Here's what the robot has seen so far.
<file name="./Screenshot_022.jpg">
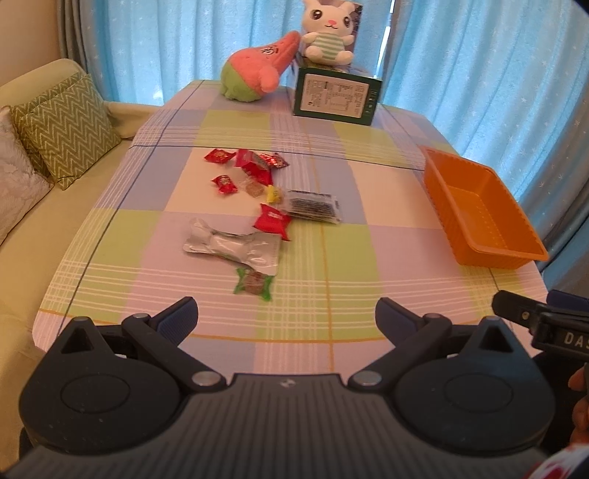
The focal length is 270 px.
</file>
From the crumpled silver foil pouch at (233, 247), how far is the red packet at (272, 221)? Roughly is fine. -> 59 millimeters
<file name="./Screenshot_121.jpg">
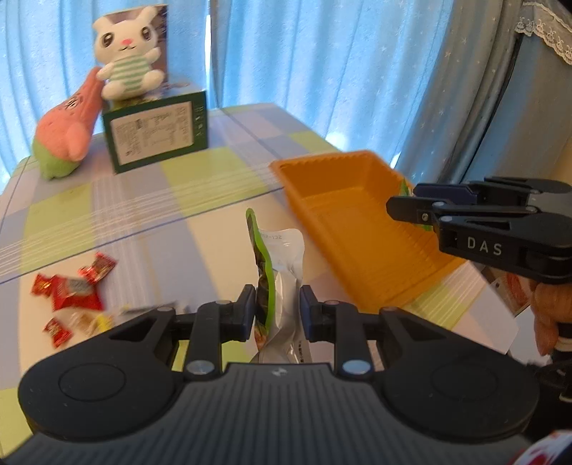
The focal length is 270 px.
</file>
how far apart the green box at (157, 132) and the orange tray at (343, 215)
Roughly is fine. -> 367 millimeters
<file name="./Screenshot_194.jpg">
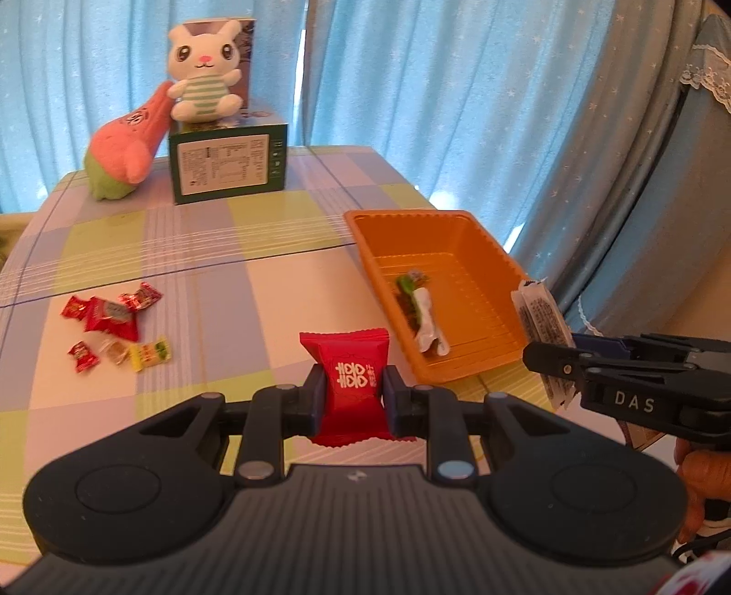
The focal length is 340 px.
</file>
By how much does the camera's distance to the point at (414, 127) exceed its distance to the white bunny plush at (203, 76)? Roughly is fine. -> 441 millimeters
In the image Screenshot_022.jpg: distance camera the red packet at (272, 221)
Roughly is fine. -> 340 millimeters
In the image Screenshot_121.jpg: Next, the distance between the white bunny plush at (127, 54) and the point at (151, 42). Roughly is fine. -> 52 millimeters
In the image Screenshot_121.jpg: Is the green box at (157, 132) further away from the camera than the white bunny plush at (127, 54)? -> yes
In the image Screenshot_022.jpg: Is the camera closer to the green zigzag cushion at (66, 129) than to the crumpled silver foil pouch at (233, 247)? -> no
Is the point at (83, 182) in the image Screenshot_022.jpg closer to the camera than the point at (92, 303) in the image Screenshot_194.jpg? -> no
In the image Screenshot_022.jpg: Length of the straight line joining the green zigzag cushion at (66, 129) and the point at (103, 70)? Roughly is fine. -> 479 millimeters
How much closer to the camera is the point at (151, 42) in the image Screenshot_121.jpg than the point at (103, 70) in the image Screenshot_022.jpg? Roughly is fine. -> 624 millimeters
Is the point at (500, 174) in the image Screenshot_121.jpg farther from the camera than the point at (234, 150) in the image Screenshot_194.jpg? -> yes
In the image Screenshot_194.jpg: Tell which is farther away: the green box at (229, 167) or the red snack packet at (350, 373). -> the green box
